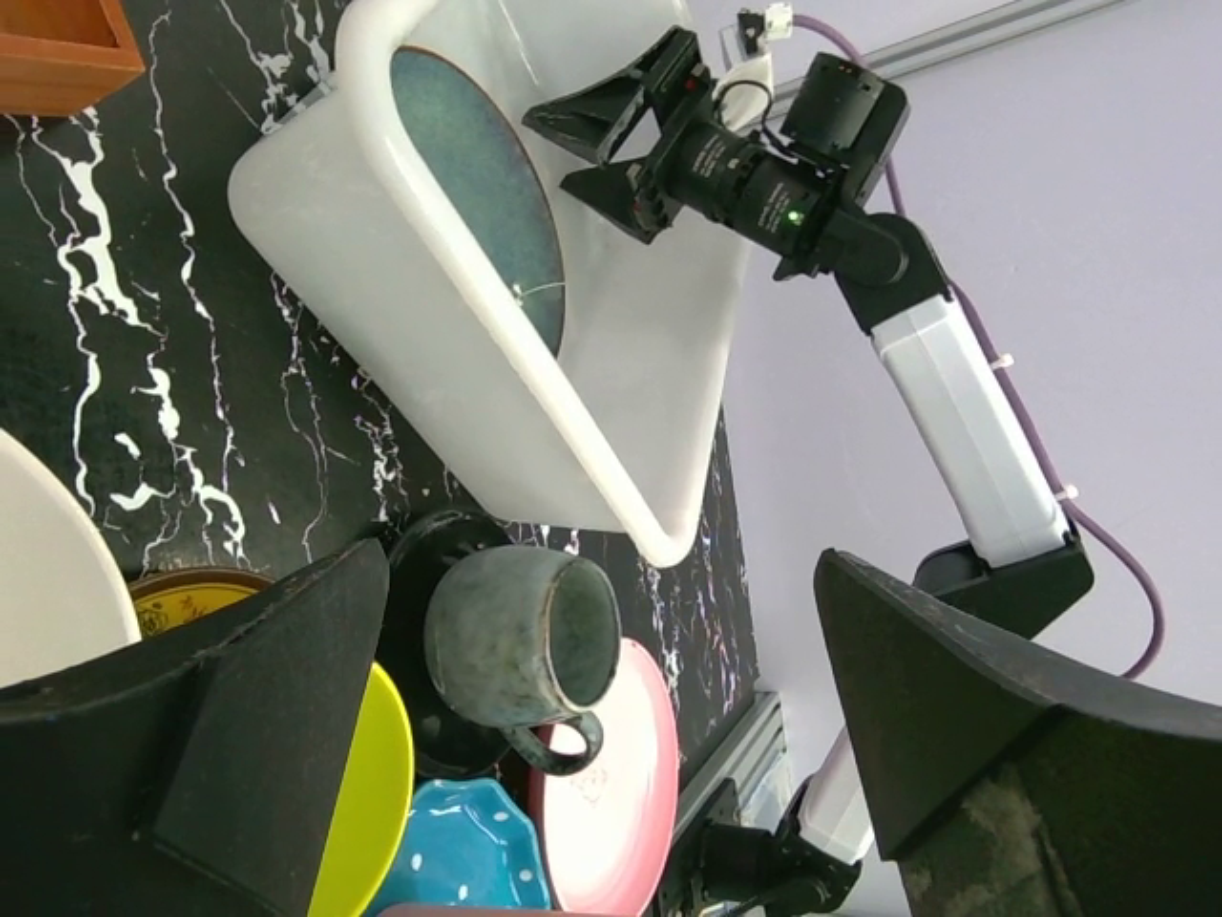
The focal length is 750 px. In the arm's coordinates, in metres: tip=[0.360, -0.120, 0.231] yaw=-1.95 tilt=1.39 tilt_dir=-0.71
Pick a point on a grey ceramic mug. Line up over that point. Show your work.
Grey ceramic mug: at (524, 619)
Spot straight below the gripper: (39, 616)
Error right in the picture ≈ 0.167 m
Error up in the picture ≈ 0.015 m
Picture right, in the arm's axes = (cos(yaw), sin(yaw)) = (cos(-1.95), sin(-1.95)) = (-0.370, -0.929)
Picture up, in the arm's axes = (-sin(yaw), cos(yaw)) = (0.929, -0.370)
Move = error right × picture right + error up × picture up = 0.167 × (-0.370, -0.929) + 0.015 × (0.929, -0.370) = (-0.048, -0.161) m
Goal = tip + move = (0.360, -0.120) + (-0.048, -0.161) = (0.312, -0.281) m
Distance to move = √((-0.048)² + (-0.161)²) = 0.168 m
Lined up before the move (within 0.02 m)? 0.168 ≥ 0.02, so no
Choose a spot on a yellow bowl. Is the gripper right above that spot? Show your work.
Yellow bowl: at (375, 791)
Spot straight below the gripper: (39, 616)
Error right in the picture ≈ 0.122 m
Error up in the picture ≈ -0.061 m
Picture right, in the arm's axes = (cos(yaw), sin(yaw)) = (cos(-1.95), sin(-1.95)) = (-0.370, -0.929)
Picture up, in the arm's axes = (-sin(yaw), cos(yaw)) = (0.929, -0.370)
Move = error right × picture right + error up × picture up = 0.122 × (-0.370, -0.929) + (-0.061) × (0.929, -0.370) = (-0.102, -0.091) m
Goal = tip + move = (0.360, -0.120) + (-0.102, -0.091) = (0.258, -0.211) m
Distance to move = √((-0.102)² + (-0.091)²) = 0.137 m
Lined up (within 0.02 m)? 0.137 ≥ 0.02, so no
